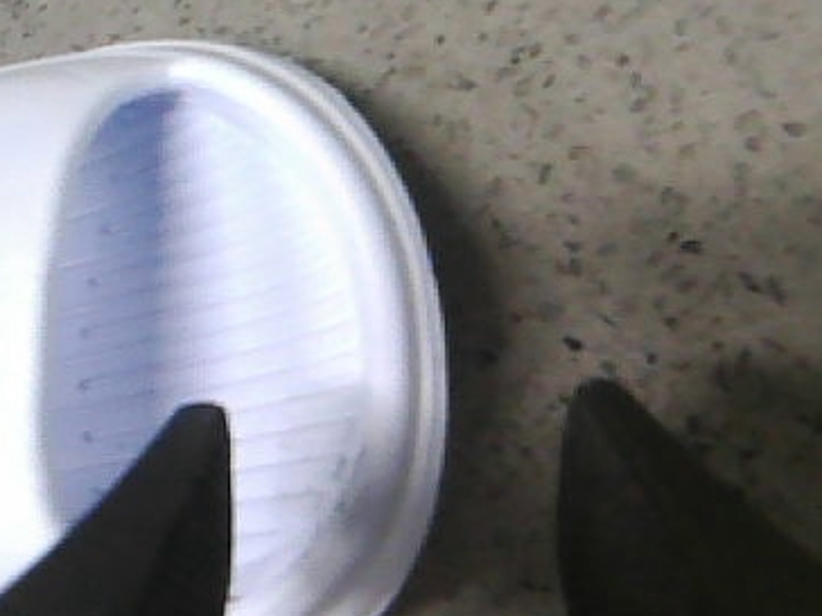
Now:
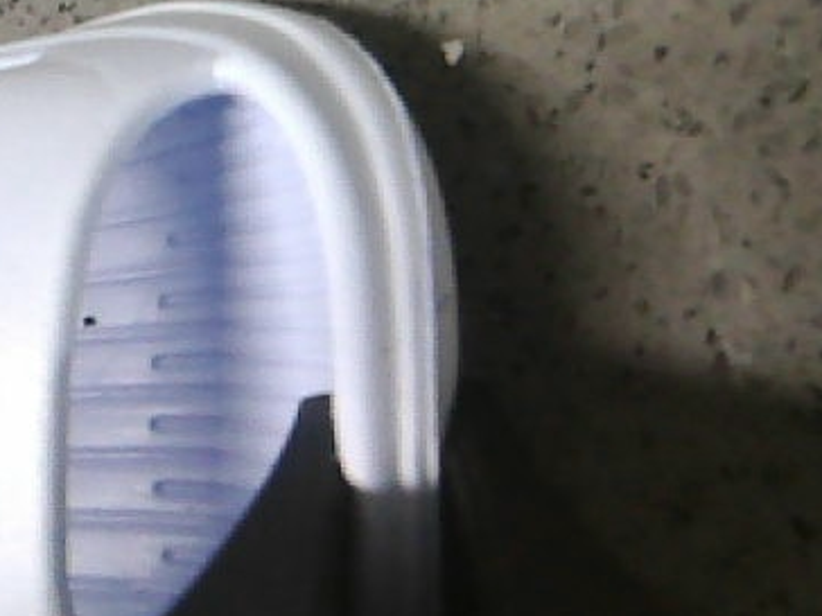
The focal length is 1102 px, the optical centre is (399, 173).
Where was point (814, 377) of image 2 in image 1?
[561, 232]
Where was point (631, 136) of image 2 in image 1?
[421, 97]
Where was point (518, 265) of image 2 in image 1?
hidden
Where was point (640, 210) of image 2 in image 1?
[432, 146]
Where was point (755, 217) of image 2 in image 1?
[512, 135]
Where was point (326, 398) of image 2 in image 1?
moved
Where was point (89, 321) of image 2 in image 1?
out of view
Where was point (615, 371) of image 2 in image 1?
hidden
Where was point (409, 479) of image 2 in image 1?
moved
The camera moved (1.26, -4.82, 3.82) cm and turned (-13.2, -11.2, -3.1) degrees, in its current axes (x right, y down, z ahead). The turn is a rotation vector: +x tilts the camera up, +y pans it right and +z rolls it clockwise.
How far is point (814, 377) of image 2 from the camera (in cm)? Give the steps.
Match in image 1: (561, 232)
Lens distortion: small
Without the rotation = (561, 232) rotated by (13.2, 11.2, 3.1) degrees = (799, -13)
Disparity in y = -13 - 377 = -390 px
Pixels from centre = -13 - 173 = -186 px
Depth = (focal length * move down - pixels from centre * move ahead) / disparity = (1102 * (-4.82) - (-186) * 3.82) / (-390) = (-5311.64 - (-710.52)) / (-390) = -4601.12 / (-390) = 11.8 cm
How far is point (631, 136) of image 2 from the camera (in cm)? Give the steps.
Match in image 1: (421, 97)
Lens distortion: small
Without the rotation = (421, 97) rotated by (13.2, 11.2, 3.1) degrees = (659, -165)
Disparity in y = -165 - 136 = -301 px
Pixels from centre = -165 - 173 = -338 px
Depth = (focal length * move down - pixels from centre * move ahead) / disparity = (1102 * (-4.82) - (-338) * 3.82) / (-301) = (-5311.64 - (-1291.16)) / (-301) = -4020.48 / (-301) = 13.4 cm
